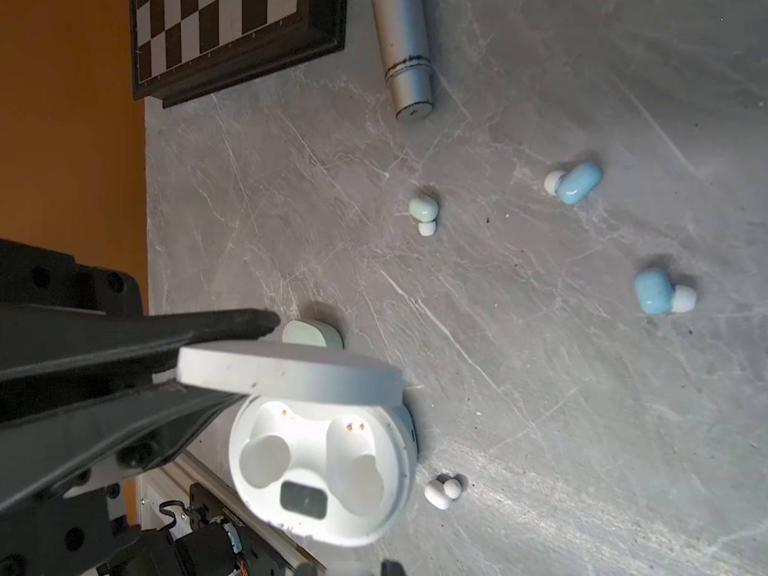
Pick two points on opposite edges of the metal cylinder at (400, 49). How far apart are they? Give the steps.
Physical span ≈ 3.0 cm
Edges: (381, 53), (429, 45)
Span in the image = √((429 − 381)² + (53 − 45)²) = 49 px
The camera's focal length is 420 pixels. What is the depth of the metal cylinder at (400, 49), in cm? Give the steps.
Depth = focal length × physical span ÷ span in the image = 420 × 3.0 ÷ 49 = 25.7 cm
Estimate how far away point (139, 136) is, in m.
0.64
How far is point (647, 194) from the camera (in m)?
0.21
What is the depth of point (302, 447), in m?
0.12
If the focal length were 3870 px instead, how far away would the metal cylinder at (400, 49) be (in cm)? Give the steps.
Depth = focal length × physical span ÷ span in the image = 3870 × 3.0 ÷ 49 = 236.9 cm
